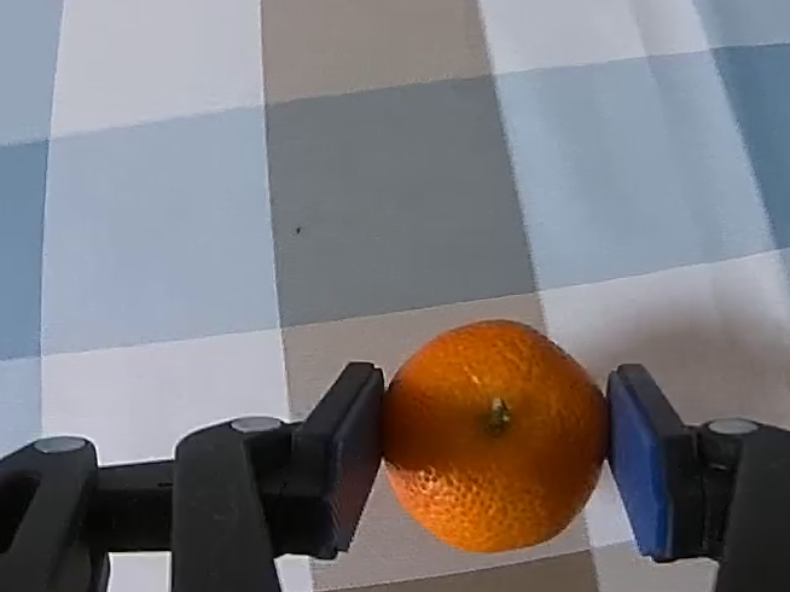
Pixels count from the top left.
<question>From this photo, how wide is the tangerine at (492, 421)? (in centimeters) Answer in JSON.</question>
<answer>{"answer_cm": 3.8}</answer>
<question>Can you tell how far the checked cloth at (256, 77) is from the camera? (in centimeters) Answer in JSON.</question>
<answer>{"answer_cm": 24.4}</answer>
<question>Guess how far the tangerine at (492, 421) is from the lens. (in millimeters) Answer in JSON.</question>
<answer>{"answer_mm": 137}</answer>
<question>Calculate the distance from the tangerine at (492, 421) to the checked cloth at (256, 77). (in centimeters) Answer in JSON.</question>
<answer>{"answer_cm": 14.2}</answer>
